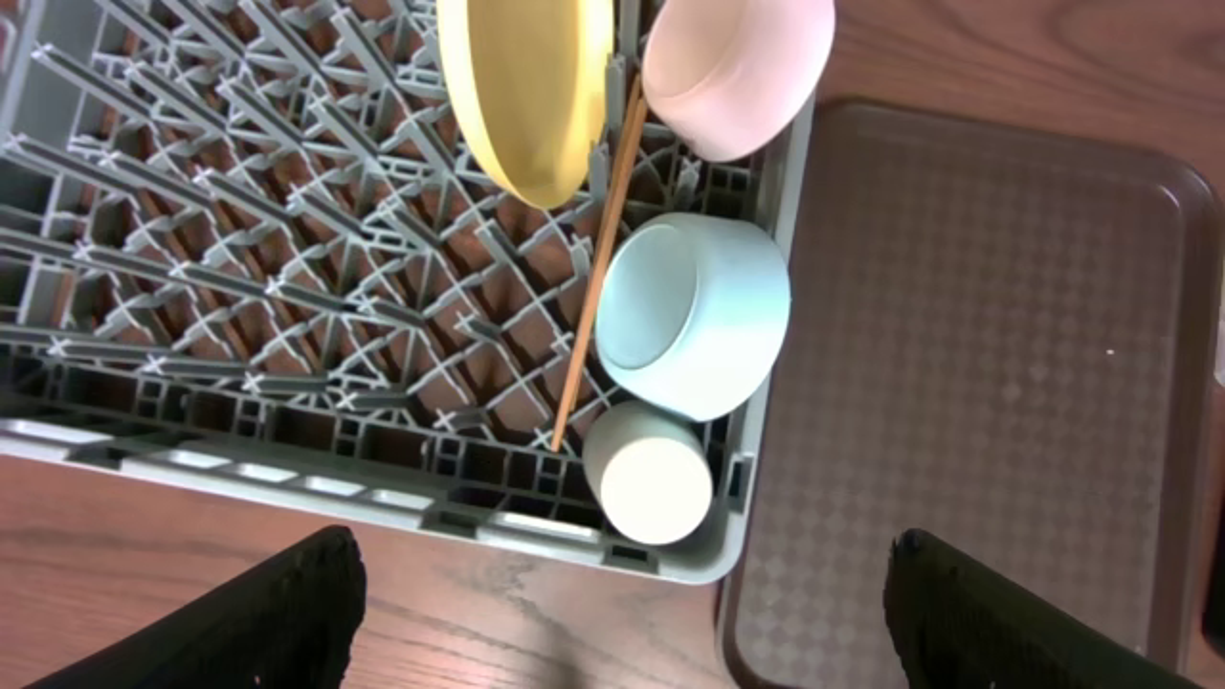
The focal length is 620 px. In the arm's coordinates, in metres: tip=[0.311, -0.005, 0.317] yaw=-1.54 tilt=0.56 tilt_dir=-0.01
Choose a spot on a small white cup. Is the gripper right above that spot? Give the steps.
Small white cup: pixel (651, 485)
Going straight down, the gripper lands at: (603, 457)
Error right in the image ≈ 0.025 m
Error up in the image ≈ -0.013 m
Image right, in the arm's axes = (cos(yaw), sin(yaw)) = (cos(-1.54), sin(-1.54)) = (0.031, -1.000)
Image up, in the arm's axes = (-sin(yaw), cos(yaw)) = (1.000, 0.031)
Move = error right × image right + error up × image up = 0.025 × (0.031, -1.000) + (-0.013) × (1.000, 0.031) = (-0.012, -0.025) m
Goal = tip + move = (0.311, -0.005) + (-0.012, -0.025) = (0.299, -0.030) m
Distance to move = √((-0.012)² + (-0.025)²) = 0.028 m
Lined up (within 0.02 m)? 0.028 ≥ 0.02, so no
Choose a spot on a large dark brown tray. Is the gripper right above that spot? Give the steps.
Large dark brown tray: pixel (977, 383)
Going straight down, the gripper lands at: (603, 457)
Error right in the image ≈ 0.256 m
Error up in the image ≈ 0.046 m
Image right, in the arm's axes = (cos(yaw), sin(yaw)) = (cos(-1.54), sin(-1.54)) = (0.031, -1.000)
Image up, in the arm's axes = (-sin(yaw), cos(yaw)) = (1.000, 0.031)
Move = error right × image right + error up × image up = 0.256 × (0.031, -1.000) + 0.046 × (1.000, 0.031) = (0.054, -0.255) m
Goal = tip + move = (0.311, -0.005) + (0.054, -0.255) = (0.365, -0.260) m
Distance to move = √(0.054² + (-0.255)²) = 0.261 m
Lined up (within 0.02 m)? 0.261 ≥ 0.02, so no
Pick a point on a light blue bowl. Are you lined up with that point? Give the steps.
Light blue bowl: pixel (693, 314)
Going straight down, the gripper lands at: (603, 457)
Error right in the image ≈ 0.042 m
Error up in the image ≈ 0.072 m
Image right, in the arm's axes = (cos(yaw), sin(yaw)) = (cos(-1.54), sin(-1.54)) = (0.031, -1.000)
Image up, in the arm's axes = (-sin(yaw), cos(yaw)) = (1.000, 0.031)
Move = error right × image right + error up × image up = 0.042 × (0.031, -1.000) + 0.072 × (1.000, 0.031) = (0.073, -0.040) m
Goal = tip + move = (0.311, -0.005) + (0.073, -0.040) = (0.384, -0.045) m
Distance to move = √(0.073² + (-0.040)²) = 0.083 m
Lined up (within 0.02 m)? 0.083 ≥ 0.02, so no
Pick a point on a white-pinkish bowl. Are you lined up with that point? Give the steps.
White-pinkish bowl: pixel (737, 69)
Going straight down, the gripper lands at: (603, 457)
Error right in the image ≈ 0.066 m
Error up in the image ≈ 0.203 m
Image right, in the arm's axes = (cos(yaw), sin(yaw)) = (cos(-1.54), sin(-1.54)) = (0.031, -1.000)
Image up, in the arm's axes = (-sin(yaw), cos(yaw)) = (1.000, 0.031)
Move = error right × image right + error up × image up = 0.066 × (0.031, -1.000) + 0.203 × (1.000, 0.031) = (0.205, -0.060) m
Goal = tip + move = (0.311, -0.005) + (0.205, -0.060) = (0.516, -0.065) m
Distance to move = √(0.205² + (-0.060)²) = 0.214 m
Lined up (within 0.02 m)? 0.214 ≥ 0.02, so no
